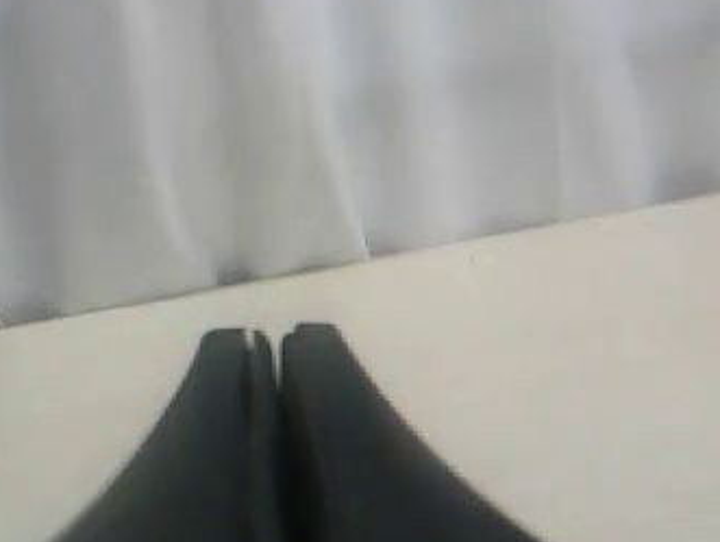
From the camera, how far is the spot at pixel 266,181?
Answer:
approx. 0.698 m
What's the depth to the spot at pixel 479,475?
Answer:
approx. 0.518 m
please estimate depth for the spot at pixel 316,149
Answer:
approx. 0.687 m
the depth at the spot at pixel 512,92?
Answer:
approx. 0.708 m
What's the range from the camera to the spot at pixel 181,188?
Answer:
approx. 0.690 m
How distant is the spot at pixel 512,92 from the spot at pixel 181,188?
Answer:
approx. 0.226 m
